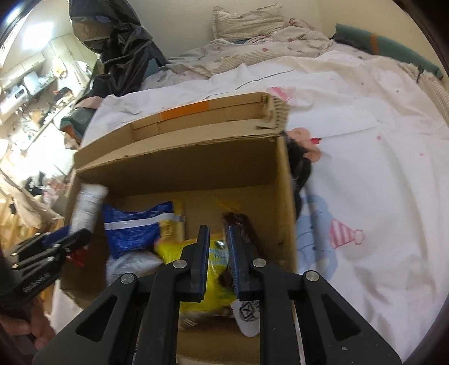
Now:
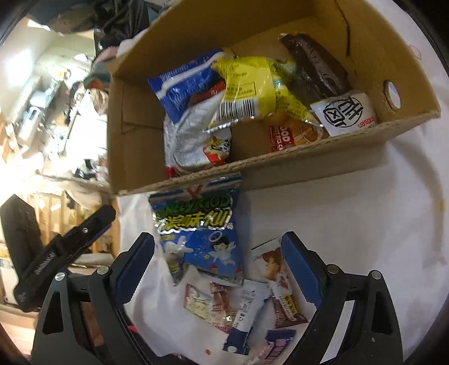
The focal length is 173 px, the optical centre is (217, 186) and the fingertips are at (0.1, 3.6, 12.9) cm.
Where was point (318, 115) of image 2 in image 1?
[234, 312]
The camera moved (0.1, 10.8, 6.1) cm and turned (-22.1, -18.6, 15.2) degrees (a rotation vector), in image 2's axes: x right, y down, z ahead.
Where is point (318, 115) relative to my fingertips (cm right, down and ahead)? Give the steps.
Same point in image 1: (234, 312)
Lens distortion: too large to triangulate
Depth ~ 10.9 cm
Right of the camera ~ 7.9 cm
Down from the camera ~ -5.5 cm
Offset = (right, down, depth) - fingertips = (7.9, -5.5, 10.9) - (0.1, 3.6, 12.9) = (7.8, -9.1, -2.0) cm
Would the fingertips close on that exact spot? no
